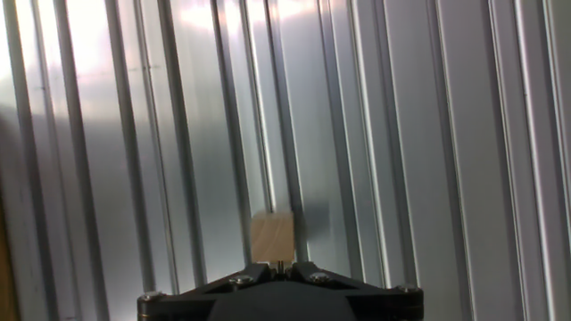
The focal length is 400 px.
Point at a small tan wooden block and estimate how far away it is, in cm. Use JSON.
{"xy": [272, 224], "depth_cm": 28.4}
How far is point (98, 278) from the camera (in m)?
0.32
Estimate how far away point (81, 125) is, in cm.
31.4
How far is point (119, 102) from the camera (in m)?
0.31
